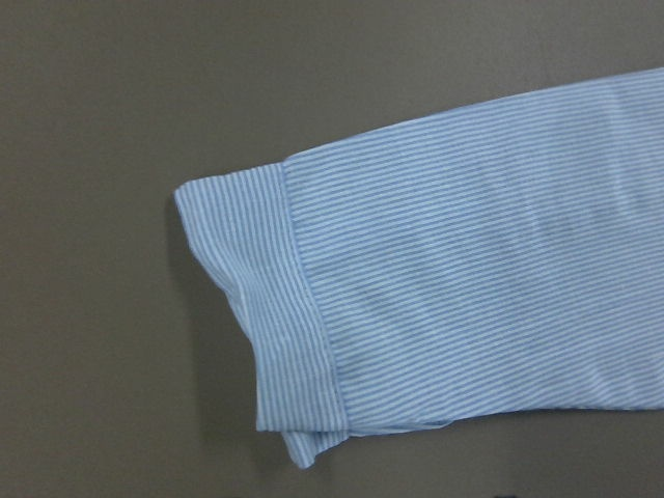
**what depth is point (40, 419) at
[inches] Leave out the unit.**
6.9

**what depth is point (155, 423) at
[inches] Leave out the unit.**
7.2

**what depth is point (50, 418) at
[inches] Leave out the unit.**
6.9

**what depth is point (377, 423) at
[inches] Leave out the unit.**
7.6

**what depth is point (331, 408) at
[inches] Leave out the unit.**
7.3

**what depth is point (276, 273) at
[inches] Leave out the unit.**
7.5

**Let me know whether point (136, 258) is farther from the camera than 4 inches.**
yes

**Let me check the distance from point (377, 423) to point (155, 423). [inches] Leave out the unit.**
3.4

